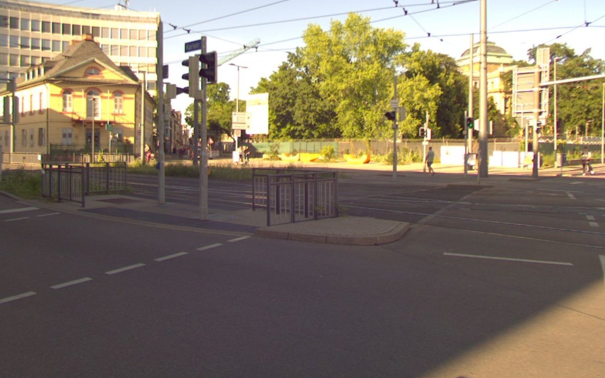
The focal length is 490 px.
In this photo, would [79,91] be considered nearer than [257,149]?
Yes

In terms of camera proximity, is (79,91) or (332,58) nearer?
(79,91)

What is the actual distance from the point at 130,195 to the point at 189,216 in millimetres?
4510

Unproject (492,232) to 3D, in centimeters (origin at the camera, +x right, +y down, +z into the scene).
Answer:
(317, 69, 866)

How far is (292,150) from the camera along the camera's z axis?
6598 centimetres

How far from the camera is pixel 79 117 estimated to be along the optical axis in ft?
177

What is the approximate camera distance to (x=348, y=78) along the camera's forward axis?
224ft

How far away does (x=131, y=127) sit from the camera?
56966 mm

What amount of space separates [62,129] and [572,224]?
54428 millimetres

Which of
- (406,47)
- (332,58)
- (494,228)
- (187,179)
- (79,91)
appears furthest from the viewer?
(406,47)

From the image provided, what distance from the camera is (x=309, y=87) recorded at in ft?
252

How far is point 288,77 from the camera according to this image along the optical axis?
78783 millimetres

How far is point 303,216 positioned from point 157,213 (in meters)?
2.94

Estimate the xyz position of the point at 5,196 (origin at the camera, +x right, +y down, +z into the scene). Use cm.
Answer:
(-792, 21, 1256)

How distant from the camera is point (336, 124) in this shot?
77.3 metres

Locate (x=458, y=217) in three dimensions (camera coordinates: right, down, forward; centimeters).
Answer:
(318, 55, 1052)

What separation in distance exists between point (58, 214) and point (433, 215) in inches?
301

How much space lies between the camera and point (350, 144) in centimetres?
6222

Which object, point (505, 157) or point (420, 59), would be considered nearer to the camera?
point (505, 157)

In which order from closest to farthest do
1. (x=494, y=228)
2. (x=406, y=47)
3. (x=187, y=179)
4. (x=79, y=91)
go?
(x=494, y=228)
(x=187, y=179)
(x=79, y=91)
(x=406, y=47)

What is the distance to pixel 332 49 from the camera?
2753 inches

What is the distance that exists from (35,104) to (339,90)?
1614 inches

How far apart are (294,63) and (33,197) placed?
6921 centimetres
